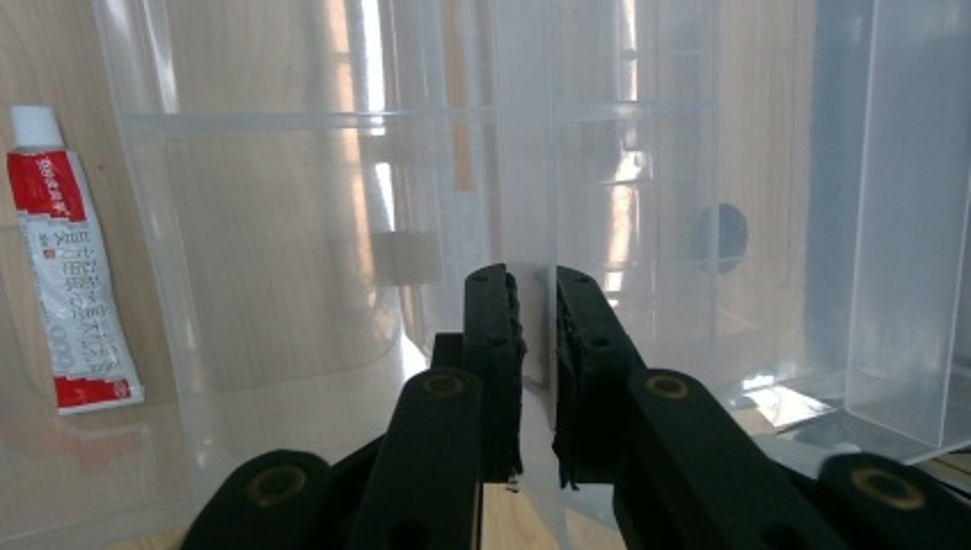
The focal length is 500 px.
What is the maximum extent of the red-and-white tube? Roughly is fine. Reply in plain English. I'd put the red-and-white tube at 119mm.
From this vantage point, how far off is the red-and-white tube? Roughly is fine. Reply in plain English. The camera is 190mm from the red-and-white tube.
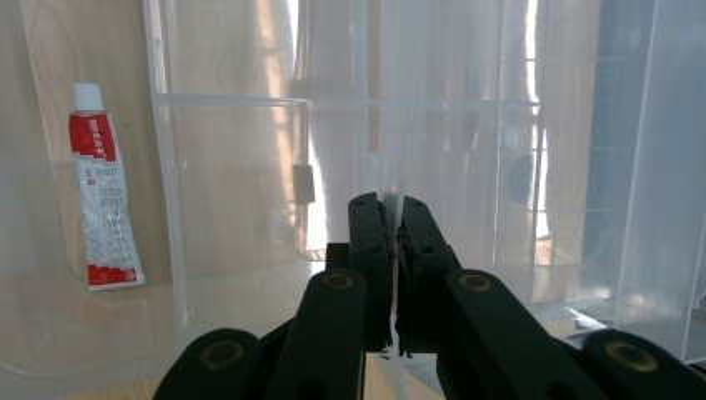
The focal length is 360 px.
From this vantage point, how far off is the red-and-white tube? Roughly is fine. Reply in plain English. The camera is 205mm from the red-and-white tube.
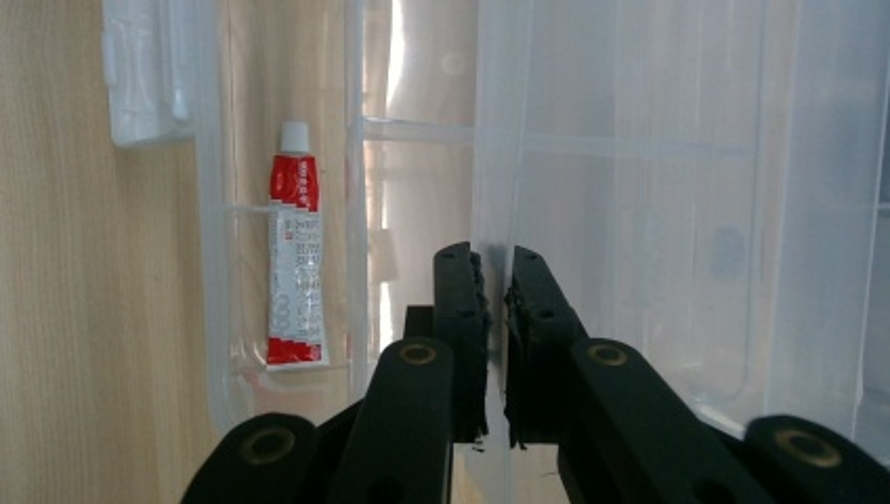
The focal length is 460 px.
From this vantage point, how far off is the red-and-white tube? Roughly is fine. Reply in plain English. The camera is 217mm from the red-and-white tube.
